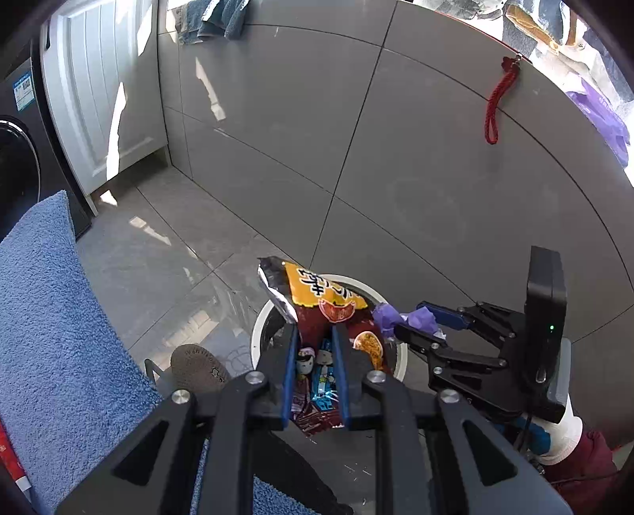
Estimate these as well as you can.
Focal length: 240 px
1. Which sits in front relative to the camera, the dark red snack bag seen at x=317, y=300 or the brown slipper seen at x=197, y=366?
The dark red snack bag.
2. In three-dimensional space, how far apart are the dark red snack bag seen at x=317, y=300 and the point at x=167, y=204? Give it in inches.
Roughly 34.2 in.
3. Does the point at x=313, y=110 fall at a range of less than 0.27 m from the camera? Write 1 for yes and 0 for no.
0
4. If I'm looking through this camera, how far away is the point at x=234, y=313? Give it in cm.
Roughly 62.0 cm.
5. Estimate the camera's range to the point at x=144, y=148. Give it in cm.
Roughly 68.7 cm.
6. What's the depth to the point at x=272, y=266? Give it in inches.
Roughly 5.5 in.
